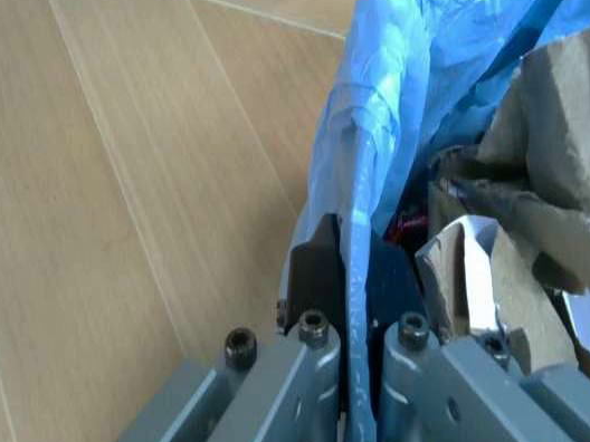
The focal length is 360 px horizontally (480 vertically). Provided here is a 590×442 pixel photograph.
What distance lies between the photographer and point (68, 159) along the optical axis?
0.37 metres

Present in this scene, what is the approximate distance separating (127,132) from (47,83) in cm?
10.1

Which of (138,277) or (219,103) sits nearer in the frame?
(138,277)

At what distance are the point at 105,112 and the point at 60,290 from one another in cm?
14.5

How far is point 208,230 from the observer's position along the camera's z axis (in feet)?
1.16

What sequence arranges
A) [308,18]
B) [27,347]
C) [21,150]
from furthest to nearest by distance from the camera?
[308,18]
[21,150]
[27,347]

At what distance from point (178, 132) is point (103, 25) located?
0.14 meters

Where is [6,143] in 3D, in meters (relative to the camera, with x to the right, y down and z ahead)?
(-0.288, -0.058, 0.375)

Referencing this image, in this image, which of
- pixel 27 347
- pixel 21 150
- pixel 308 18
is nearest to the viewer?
pixel 27 347

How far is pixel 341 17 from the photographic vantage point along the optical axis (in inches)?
17.44

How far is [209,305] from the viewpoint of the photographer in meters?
0.33

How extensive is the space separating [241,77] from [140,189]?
142mm

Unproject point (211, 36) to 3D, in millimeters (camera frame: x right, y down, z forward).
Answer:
(-96, -160, 427)

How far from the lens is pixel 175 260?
34.4 centimetres

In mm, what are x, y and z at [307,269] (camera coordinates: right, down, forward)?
(4, 11, 109)

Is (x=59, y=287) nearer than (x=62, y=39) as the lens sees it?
Yes

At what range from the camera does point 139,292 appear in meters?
0.33

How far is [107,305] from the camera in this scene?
12.98 inches

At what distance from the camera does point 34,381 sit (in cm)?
30.9

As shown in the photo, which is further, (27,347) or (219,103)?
(219,103)

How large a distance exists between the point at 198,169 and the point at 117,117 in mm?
98

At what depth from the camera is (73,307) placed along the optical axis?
32.8cm

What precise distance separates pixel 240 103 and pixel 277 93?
4.1 cm
